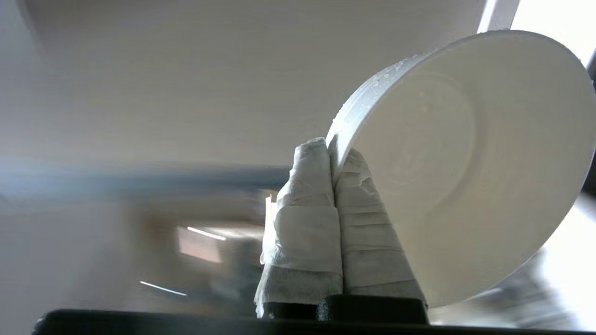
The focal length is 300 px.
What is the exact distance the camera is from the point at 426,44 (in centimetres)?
54.2

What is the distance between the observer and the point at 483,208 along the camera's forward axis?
18.9cm
